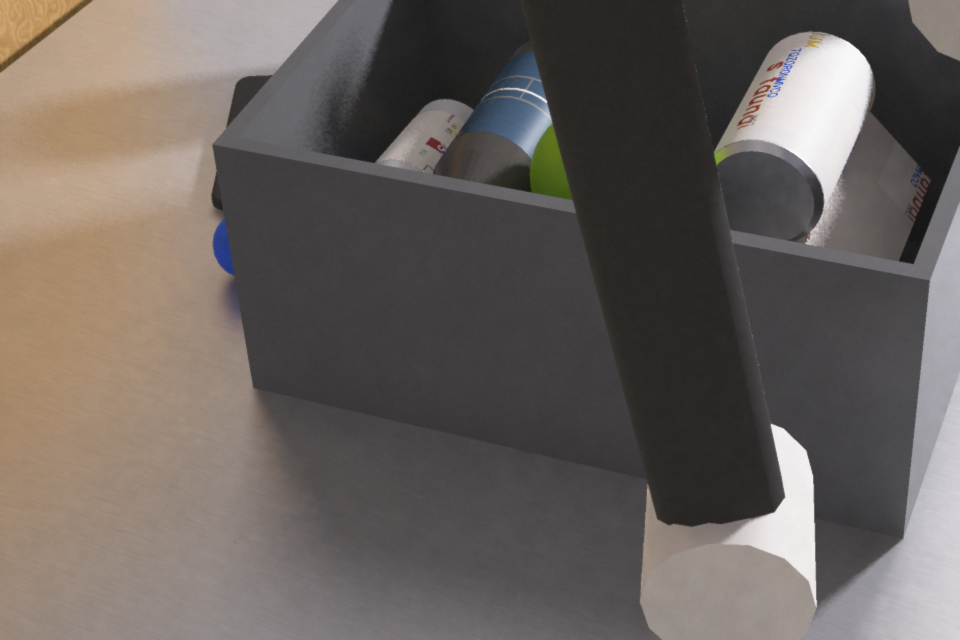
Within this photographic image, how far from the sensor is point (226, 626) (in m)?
1.033

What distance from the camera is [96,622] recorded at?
1040mm

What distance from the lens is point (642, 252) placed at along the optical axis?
29.04 inches

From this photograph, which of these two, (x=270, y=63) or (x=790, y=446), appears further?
(x=270, y=63)

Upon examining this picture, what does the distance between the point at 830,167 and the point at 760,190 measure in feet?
0.129

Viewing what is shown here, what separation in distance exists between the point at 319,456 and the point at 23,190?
348mm

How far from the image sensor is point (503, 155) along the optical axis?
3.647ft

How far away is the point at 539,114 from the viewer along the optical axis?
1.144 meters

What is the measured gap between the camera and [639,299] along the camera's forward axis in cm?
75.2

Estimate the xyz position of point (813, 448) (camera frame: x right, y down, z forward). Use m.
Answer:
(0.171, 0.066, 1.039)

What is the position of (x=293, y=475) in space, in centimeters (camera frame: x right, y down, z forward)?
(-10.3, 8.6, 111.8)

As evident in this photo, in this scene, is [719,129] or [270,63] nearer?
[719,129]

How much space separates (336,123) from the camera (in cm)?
118.9

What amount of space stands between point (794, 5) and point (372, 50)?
251mm

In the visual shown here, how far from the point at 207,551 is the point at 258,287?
0.150 m

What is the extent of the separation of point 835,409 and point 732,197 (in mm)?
133

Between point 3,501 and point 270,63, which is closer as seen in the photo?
point 3,501

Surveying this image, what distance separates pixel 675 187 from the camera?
2.369ft

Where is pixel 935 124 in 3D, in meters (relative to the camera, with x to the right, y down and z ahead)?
(0.267, -0.115, 1.189)

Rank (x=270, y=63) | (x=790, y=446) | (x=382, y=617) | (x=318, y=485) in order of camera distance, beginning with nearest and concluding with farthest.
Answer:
(x=790, y=446)
(x=382, y=617)
(x=318, y=485)
(x=270, y=63)

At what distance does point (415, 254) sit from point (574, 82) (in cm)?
37.4

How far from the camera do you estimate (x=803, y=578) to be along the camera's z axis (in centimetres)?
81.7

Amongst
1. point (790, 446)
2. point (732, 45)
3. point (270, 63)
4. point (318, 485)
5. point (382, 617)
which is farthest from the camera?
point (270, 63)
